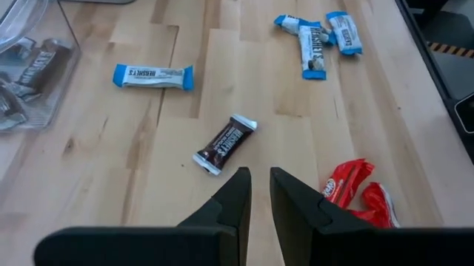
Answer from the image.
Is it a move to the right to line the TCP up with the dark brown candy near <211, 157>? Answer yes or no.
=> no
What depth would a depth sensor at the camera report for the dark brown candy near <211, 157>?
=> 0.241 m
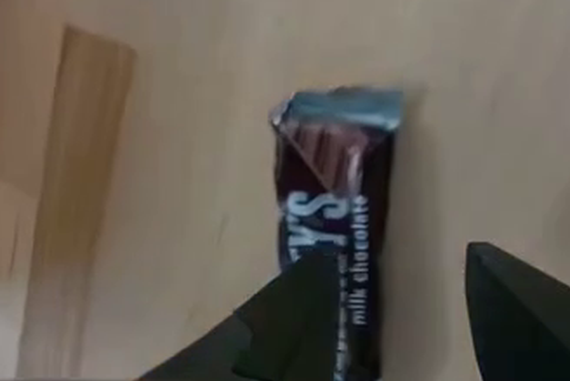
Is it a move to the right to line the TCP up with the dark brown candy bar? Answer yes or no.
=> no
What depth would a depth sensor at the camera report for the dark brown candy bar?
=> 0.127 m
